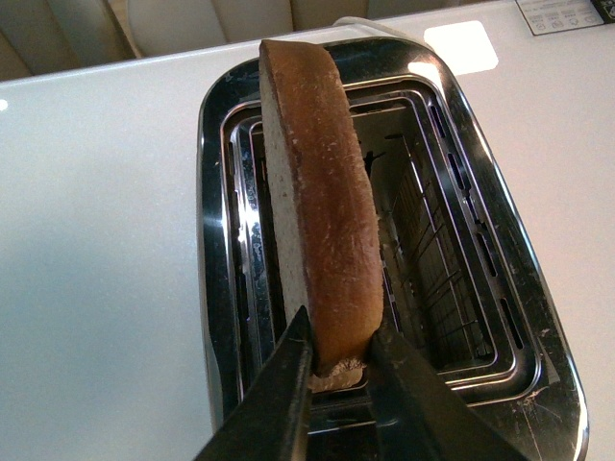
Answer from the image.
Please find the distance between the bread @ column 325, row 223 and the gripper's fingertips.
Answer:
3.1 centimetres.
